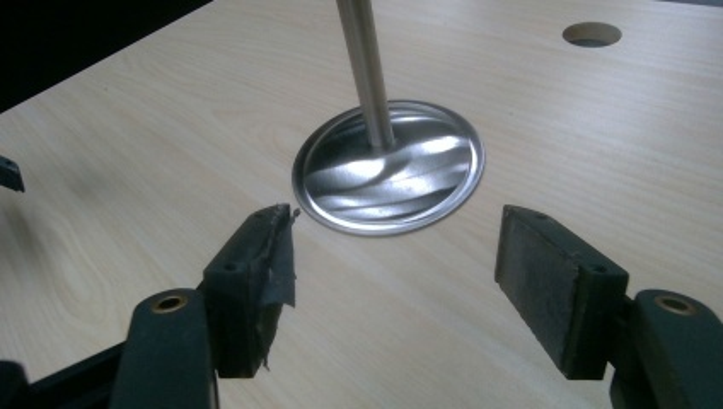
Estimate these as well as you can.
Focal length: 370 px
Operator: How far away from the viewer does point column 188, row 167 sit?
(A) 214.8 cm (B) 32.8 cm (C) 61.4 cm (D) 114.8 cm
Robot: B
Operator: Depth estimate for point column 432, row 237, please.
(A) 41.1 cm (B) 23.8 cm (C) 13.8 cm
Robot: B
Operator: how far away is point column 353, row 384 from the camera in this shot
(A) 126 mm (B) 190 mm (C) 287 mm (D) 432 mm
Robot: B
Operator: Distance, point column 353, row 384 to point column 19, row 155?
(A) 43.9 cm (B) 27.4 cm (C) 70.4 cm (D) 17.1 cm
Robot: A
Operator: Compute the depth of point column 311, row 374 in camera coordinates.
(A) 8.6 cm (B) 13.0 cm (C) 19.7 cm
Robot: C
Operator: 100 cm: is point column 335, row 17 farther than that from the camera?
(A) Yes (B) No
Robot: B
